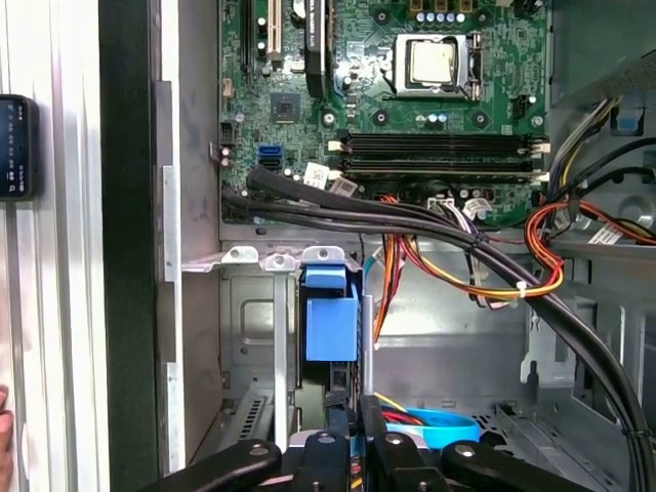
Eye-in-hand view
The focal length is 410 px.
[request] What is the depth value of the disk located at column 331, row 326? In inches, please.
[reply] The disk located at column 331, row 326 lies at roughly 6.6 inches from the camera.
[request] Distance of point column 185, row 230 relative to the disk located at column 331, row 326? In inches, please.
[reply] The segment joining the disk located at column 331, row 326 and point column 185, row 230 has a length of 4.6 inches.
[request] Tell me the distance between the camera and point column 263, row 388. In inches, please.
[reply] The distance between the camera and point column 263, row 388 comes out to 12.7 inches.
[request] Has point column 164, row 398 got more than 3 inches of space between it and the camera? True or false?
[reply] True
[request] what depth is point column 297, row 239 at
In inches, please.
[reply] In camera coordinates, point column 297, row 239 has a depth of 12.3 inches.
